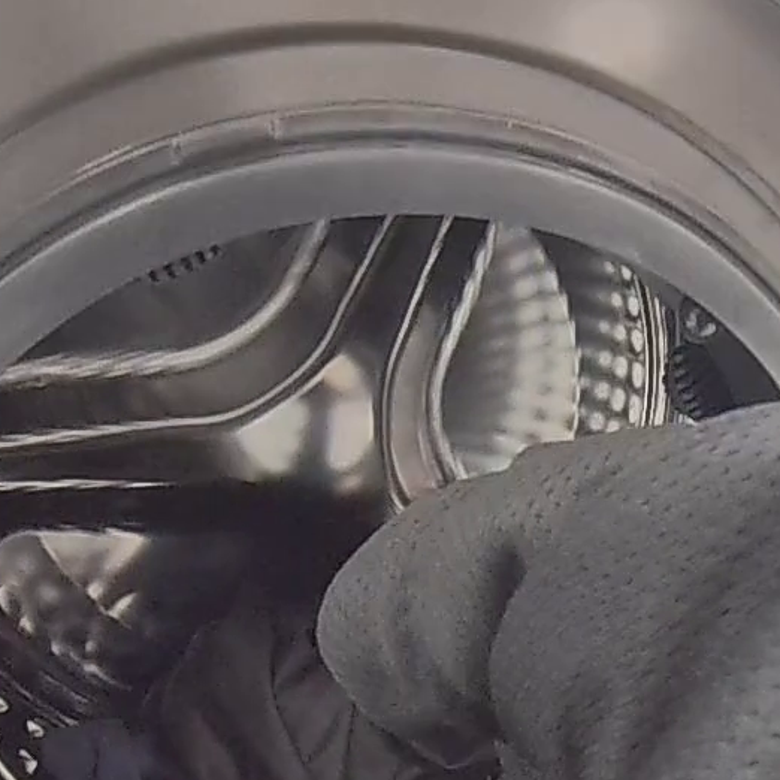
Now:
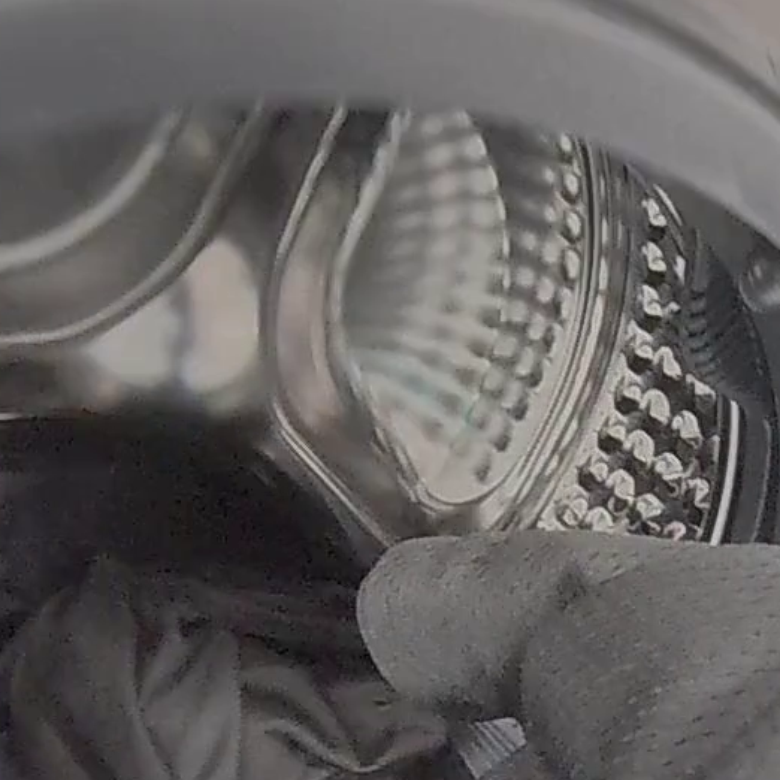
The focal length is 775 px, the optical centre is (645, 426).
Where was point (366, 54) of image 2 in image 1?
[433, 194]
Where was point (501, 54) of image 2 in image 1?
[497, 191]
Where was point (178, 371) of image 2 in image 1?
[309, 456]
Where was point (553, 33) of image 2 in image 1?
[523, 179]
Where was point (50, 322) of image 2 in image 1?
[206, 410]
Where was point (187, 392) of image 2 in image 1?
[316, 472]
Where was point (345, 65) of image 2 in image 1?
[424, 200]
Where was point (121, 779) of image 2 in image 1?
[252, 749]
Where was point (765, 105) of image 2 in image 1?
[653, 206]
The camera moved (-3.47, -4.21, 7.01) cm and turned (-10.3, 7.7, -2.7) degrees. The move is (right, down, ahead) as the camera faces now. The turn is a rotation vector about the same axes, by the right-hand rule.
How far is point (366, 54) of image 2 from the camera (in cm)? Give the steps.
Same point in image 1: (433, 194)
Lens distortion: too large to triangulate
Depth by eye ≈ 6.8 cm
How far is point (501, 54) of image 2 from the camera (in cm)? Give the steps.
Same point in image 1: (497, 191)
Lens distortion: too large to triangulate
Depth by eye ≈ 7.5 cm
